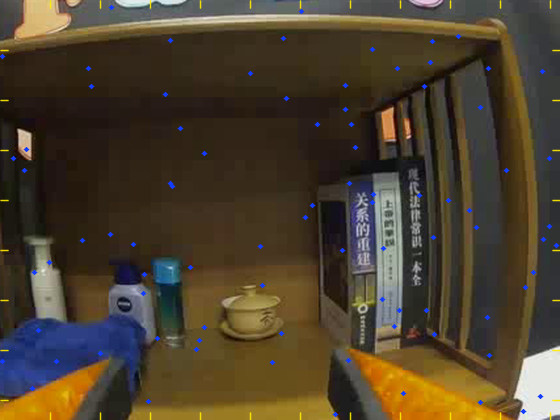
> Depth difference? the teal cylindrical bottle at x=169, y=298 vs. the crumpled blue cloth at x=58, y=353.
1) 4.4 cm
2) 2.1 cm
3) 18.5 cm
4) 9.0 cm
3
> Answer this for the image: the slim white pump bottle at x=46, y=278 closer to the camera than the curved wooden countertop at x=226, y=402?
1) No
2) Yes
1
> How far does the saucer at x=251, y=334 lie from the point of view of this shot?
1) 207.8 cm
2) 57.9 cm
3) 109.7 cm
2
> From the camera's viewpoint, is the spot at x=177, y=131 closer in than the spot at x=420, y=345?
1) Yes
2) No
2
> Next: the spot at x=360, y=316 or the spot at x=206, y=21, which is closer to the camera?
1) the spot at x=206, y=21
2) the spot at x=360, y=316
1
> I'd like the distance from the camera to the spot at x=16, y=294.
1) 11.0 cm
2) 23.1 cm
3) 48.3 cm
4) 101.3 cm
3
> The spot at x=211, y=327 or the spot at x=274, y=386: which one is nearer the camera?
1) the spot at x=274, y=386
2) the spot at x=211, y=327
1
